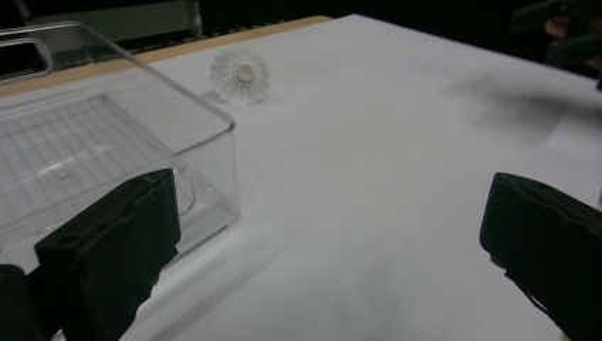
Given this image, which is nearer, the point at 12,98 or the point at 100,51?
the point at 100,51

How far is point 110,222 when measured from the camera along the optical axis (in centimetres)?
6.3

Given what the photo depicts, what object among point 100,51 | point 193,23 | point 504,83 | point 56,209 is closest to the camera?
point 56,209

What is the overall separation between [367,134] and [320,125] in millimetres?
49

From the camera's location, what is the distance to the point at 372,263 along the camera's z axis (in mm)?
201

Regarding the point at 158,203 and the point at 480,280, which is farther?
the point at 480,280

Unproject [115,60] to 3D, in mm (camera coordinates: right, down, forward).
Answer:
(-162, -97, 267)

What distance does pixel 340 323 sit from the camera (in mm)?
171

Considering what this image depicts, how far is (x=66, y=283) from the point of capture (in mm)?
56

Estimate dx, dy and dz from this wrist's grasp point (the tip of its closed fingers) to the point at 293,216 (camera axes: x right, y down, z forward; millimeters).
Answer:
(-15, 26, 114)

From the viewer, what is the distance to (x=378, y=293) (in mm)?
186

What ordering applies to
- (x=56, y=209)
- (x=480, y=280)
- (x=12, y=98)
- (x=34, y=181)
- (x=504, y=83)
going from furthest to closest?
(x=504, y=83), (x=12, y=98), (x=34, y=181), (x=480, y=280), (x=56, y=209)

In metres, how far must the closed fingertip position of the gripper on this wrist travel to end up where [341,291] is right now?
0.098

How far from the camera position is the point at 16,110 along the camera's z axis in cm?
31.0

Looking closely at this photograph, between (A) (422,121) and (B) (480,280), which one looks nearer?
(B) (480,280)

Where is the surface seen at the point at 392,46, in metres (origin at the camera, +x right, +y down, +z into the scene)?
(0.160, -0.219, 0.539)

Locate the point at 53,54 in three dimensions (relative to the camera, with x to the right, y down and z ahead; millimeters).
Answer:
(-251, -118, 310)

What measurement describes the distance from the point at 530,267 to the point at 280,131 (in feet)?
0.854

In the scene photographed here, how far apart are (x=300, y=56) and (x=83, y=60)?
282 mm

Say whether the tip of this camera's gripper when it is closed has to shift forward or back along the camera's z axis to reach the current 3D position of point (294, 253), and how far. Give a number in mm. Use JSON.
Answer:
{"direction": "forward", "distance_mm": 90}

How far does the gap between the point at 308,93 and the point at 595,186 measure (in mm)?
297

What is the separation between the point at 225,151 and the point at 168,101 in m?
0.084

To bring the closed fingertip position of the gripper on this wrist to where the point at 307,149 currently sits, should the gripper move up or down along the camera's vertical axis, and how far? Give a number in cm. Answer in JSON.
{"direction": "up", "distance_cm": 2.7}

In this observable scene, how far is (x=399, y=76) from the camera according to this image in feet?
1.446

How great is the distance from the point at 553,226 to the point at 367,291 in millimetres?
135

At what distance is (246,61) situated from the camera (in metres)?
0.335

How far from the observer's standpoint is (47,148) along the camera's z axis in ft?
0.882
